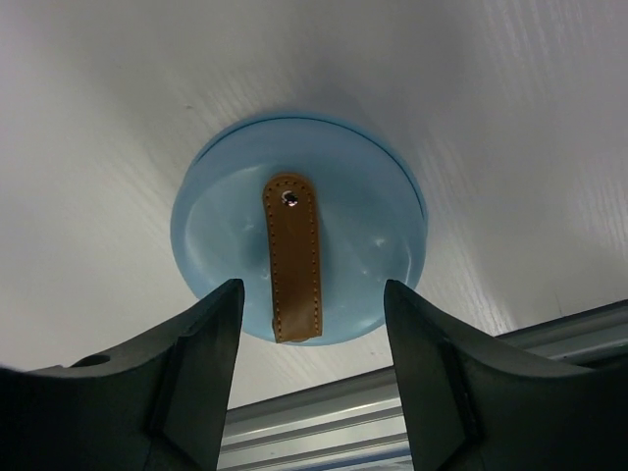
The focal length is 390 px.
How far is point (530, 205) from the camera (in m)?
0.155
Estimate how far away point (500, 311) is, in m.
0.188
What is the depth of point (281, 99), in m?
0.141
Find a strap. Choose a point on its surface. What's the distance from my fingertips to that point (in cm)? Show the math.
Where the fingertips would meet: pixel (313, 289), depth ≈ 14.9 cm
Strap: pixel (288, 196), depth ≈ 13.3 cm
Ahead = object depth − fingertip depth = 13.3 − 14.9 = -1.6 cm
Right of the fingertips ≈ -0.8 cm
Down from the fingertips ≈ -3.4 cm
Straight-line distance = √(ahead² + right² + down²) = √((-1.6)² + (-0.8)² + (-3.4)²) = 3.8 cm
